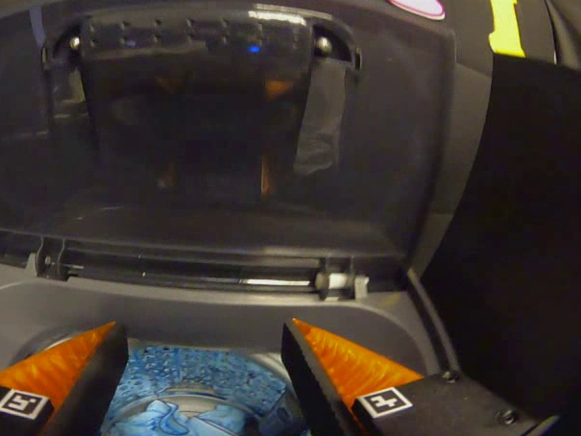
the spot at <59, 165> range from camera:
7 inches
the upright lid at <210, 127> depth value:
7 inches
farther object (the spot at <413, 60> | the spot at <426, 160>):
The spot at <426, 160>
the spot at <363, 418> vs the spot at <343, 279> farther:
The spot at <343, 279>
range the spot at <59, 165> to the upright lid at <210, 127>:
4 inches
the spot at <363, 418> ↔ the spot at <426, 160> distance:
8 inches
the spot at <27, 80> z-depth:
5 inches
